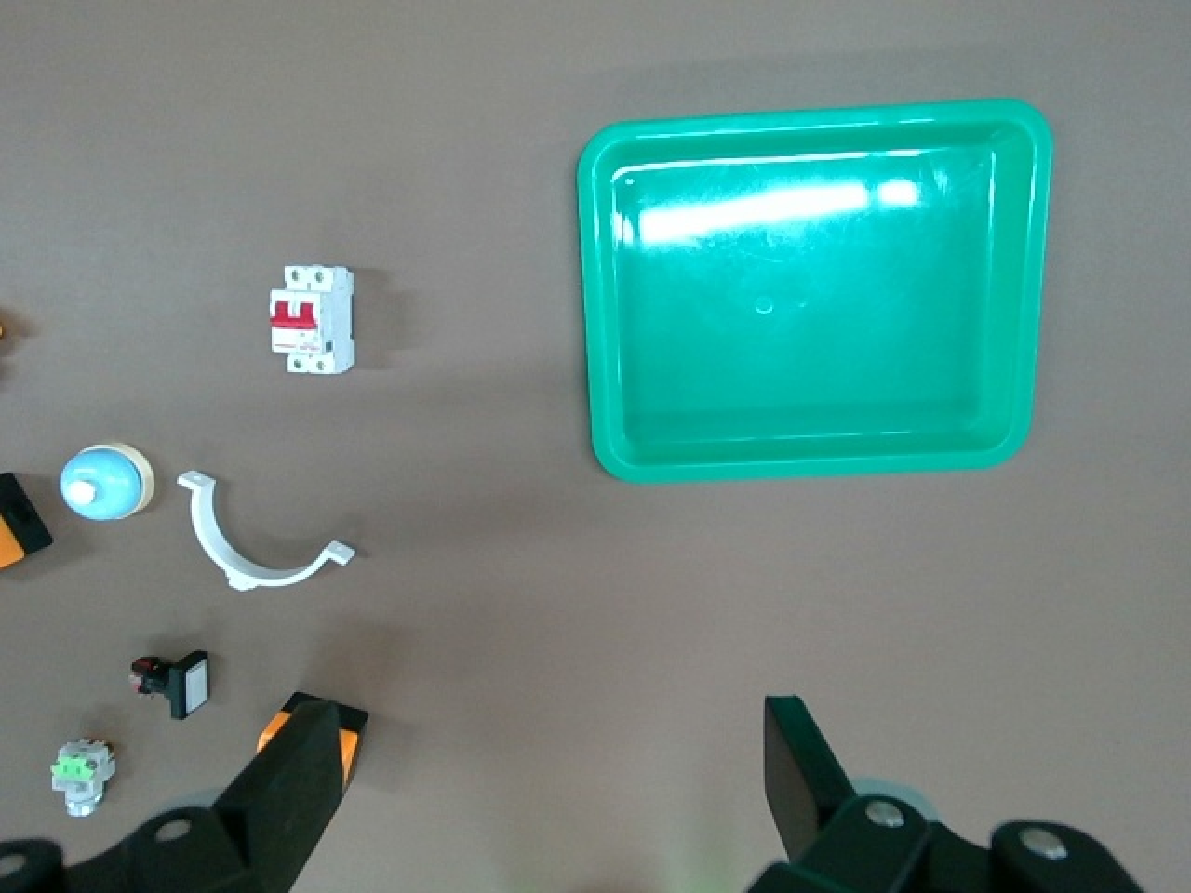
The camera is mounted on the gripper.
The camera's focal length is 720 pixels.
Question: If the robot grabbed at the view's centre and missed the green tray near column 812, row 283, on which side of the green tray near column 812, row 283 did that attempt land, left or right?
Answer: left

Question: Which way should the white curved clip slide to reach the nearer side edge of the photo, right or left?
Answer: left

